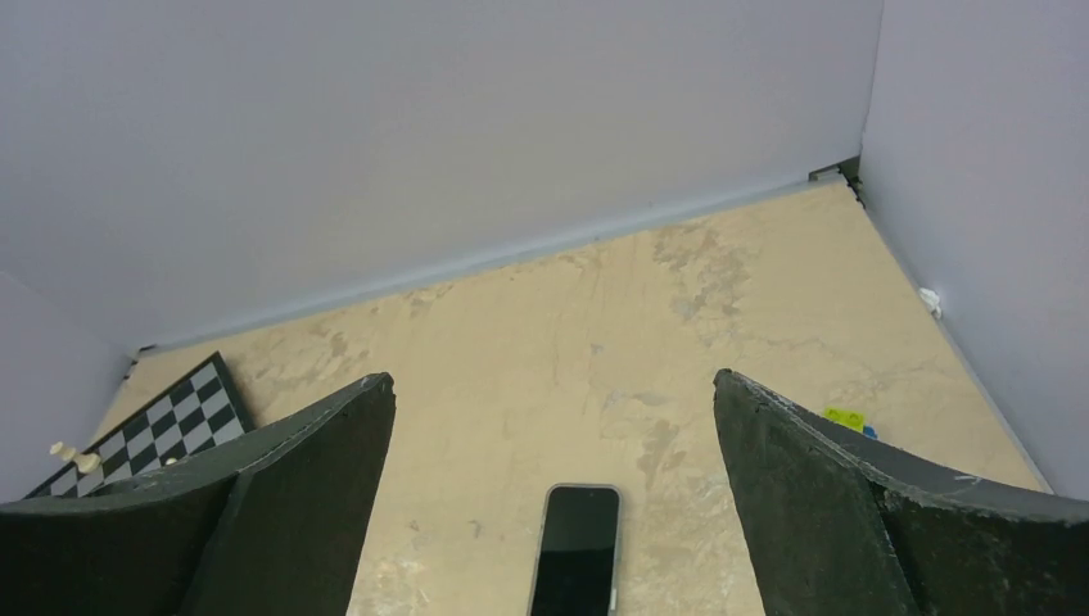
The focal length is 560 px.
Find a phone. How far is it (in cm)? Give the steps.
Position in the image: (579, 531)
Edges: (538, 548), (618, 553)
Size in pixels = √((618 - 538)² + (553 - 548)²) = 80 px
True size ≈ 7.3 cm
Distance = focal length × true size / size in pixels = 560 × 7.3 / 80 = 51.1 cm
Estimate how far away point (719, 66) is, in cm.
61.8
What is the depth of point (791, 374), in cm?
55.1
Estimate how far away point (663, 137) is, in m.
0.68
